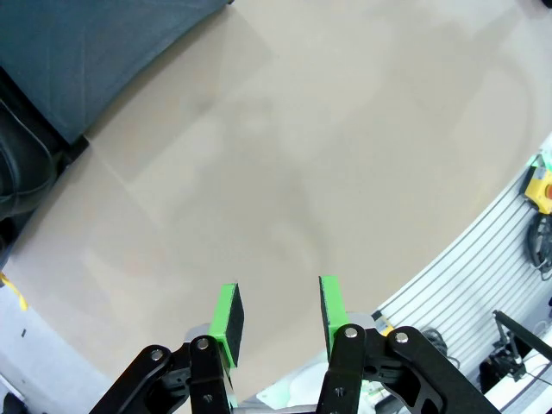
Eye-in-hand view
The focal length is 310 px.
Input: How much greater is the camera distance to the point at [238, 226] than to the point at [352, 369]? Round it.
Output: 27 centimeters
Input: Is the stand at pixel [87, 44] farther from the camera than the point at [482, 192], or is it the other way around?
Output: The point at [482, 192]
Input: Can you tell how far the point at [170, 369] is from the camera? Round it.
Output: 9 centimeters
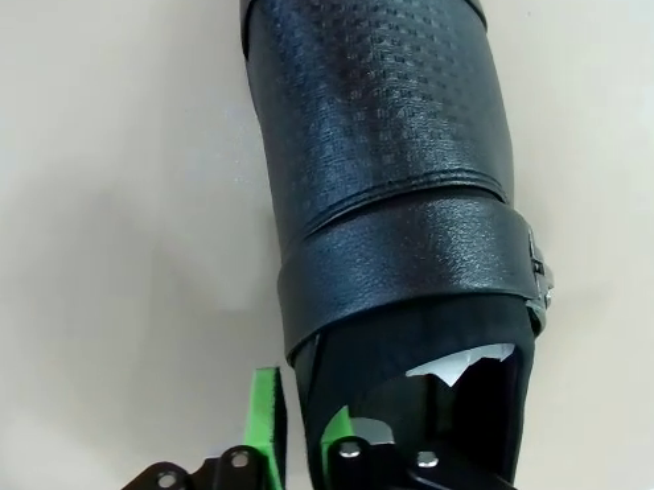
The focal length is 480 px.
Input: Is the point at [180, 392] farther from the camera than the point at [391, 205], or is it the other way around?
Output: The point at [180, 392]
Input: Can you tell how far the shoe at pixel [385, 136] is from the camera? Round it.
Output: 11 centimeters
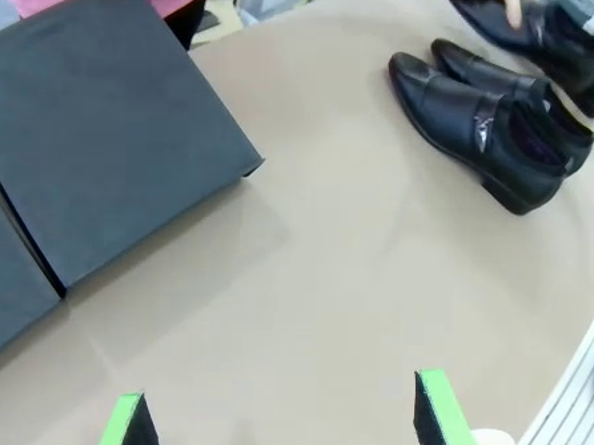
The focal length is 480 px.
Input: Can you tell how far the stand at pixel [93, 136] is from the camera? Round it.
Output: 39 centimeters
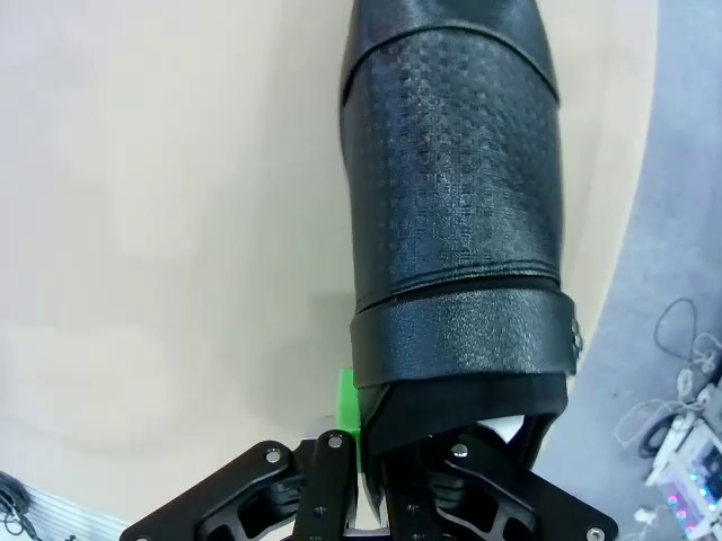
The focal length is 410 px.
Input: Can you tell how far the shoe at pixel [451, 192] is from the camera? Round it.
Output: 11 centimeters
